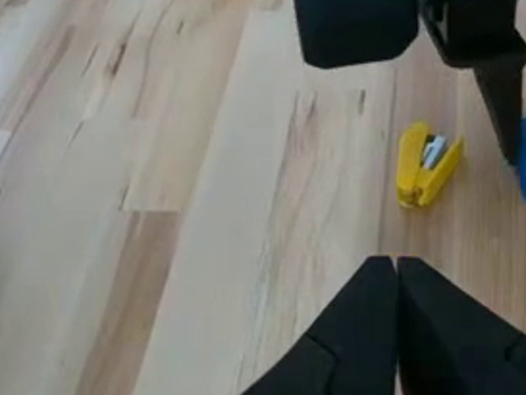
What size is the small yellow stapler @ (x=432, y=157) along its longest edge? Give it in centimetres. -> 3.7 cm.
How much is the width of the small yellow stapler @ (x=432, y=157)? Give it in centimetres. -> 2.5 cm.
